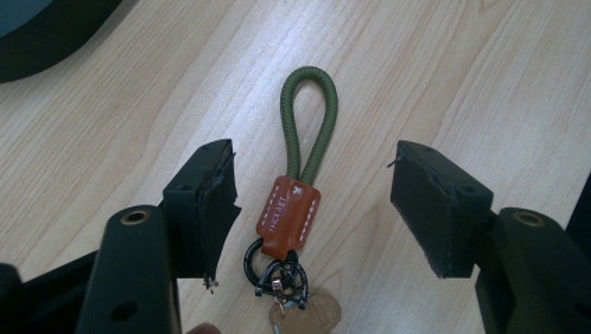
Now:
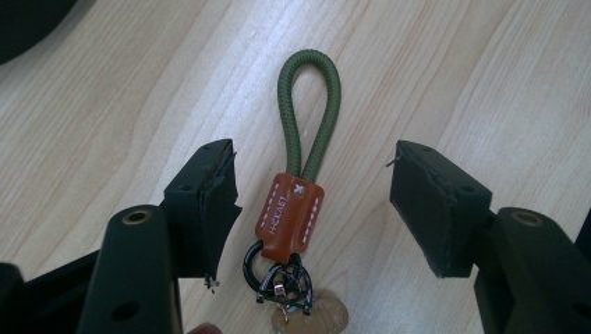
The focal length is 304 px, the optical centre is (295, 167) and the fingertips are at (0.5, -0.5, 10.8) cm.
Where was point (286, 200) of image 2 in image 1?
[286, 201]
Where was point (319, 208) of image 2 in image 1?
[316, 209]
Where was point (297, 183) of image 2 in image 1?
[296, 185]
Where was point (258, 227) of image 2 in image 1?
[259, 225]
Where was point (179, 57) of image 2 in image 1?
[192, 71]
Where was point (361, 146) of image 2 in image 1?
[356, 154]
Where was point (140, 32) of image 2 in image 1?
[159, 48]
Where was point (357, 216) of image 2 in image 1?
[351, 218]
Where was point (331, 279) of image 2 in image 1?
[325, 277]
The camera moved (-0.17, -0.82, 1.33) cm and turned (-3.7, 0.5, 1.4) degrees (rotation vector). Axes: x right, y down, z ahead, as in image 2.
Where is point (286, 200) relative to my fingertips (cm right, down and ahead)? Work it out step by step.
In image 1: (286, 201)
Lens distortion: small
Corrected for the turn = (286, 201) rotated by (3.7, -0.5, -1.4) degrees = (284, 181)
Parallax in y = 181 − 200 = -19 px
Pixels from centre = 181 − 167 = 14 px
Depth = (focal length × move down − pixels from centre × move ahead) ÷ parallax = (304 × (-0.82) − 14 × 1.33) ÷ (-19) = (-249.28 − 18.62) ÷ (-19) = -267.9 ÷ (-19) = 14.1 cm
Right of the camera = (x − centre x) × depth ÷ focal length = (286 − 295) × 14.1 ÷ 304 = -0.4 cm
Down from the camera = (y − centre y) × depth ÷ focal length = (200 − 167) × 14.1 ÷ 304 = 1.5 cm
Offset = (right, down, depth) − fingertips = (-0.4, 1.5, 14.1) − (0.5, -0.5, 10.8) = (-0.9, 2.0, 3.3) cm
Between the fingers? no
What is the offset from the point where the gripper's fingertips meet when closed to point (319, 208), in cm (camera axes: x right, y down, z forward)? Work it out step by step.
In image 1: (316, 209)
Lens distortion: small
Corrected for the turn = (316, 209) rotated by (3.7, -0.5, -1.4) degrees = (314, 189)
Parallax in y = 189 − 208 = -19 px
Pixels from centre = 189 − 167 = 22 px
Depth = (focal length × move down − pixels from centre × move ahead) ÷ parallax = (304 × (-0.82) − 22 × 1.33) ÷ (-19) = (-249.28 − 29.26) ÷ (-19) = -278.54 ÷ (-19) = 14.7 cm
Right of the camera = (x − centre x) × depth ÷ focal length = (319 − 295) × 14.7 ÷ 304 = 1.2 cm
Down from the camera = (y − centre y) × depth ÷ focal length = (208 − 167) × 14.7 ÷ 304 = 2.0 cm
Offset = (right, down, depth) − fingertips = (1.2, 2.0, 14.7) − (0.5, -0.5, 10.8) = (0.7, 2.5, 3.9) cm
Between the fingers? no
